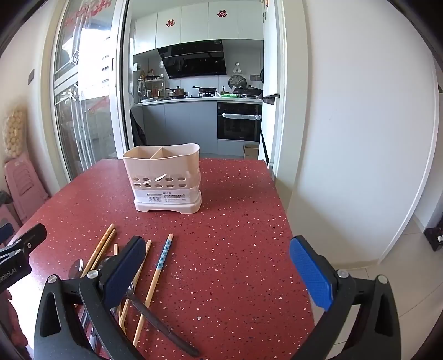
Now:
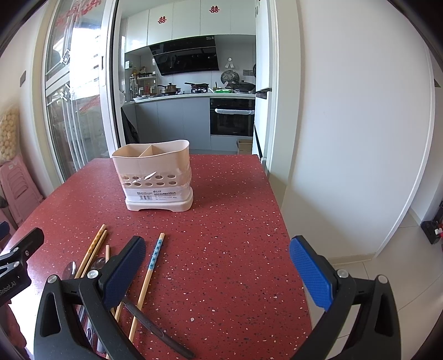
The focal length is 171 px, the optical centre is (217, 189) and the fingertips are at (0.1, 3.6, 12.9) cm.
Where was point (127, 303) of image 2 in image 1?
[135, 300]
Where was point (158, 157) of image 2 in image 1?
[169, 159]
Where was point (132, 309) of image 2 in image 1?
[140, 306]
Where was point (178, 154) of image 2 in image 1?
[189, 158]
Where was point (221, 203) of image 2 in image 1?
[229, 207]
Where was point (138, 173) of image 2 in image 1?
[149, 175]
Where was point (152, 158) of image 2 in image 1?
[163, 160]
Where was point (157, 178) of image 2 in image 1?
[167, 180]
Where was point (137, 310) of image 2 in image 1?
[145, 308]
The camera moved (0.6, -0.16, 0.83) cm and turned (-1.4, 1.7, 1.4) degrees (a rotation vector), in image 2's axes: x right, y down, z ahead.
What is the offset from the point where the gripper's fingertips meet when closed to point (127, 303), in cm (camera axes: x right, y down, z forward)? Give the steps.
Match in image 1: (135, 300)
Lens distortion: too large to triangulate
Estimated depth ≈ 15.4 cm
Right of the camera ≈ -11.1 cm
Down from the camera ≈ 14.0 cm
Offset = (right, down, depth) - fingertips = (-11.1, 14.0, 15.4) - (0.1, 3.6, 12.9) = (-11.2, 10.4, 2.5) cm
Would the fingertips close on that exact spot? no
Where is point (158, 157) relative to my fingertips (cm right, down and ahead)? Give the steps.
Match in image 1: (169, 159)
Lens distortion: small
With the camera's turn undone = (169, 159) rotated by (1.4, -1.7, -1.4) degrees = (162, 156)
Shift in x = 162 - 158 = 4 px, too small to triangulate
Estimated depth ≈ 27.0 cm
Right of the camera ≈ -9.8 cm
Down from the camera ≈ -5.3 cm
Offset = (right, down, depth) - fingertips = (-9.8, -5.3, 27.0) - (0.1, 3.6, 12.9) = (-9.9, -8.9, 14.1) cm
Would the fingertips close on that exact spot? no
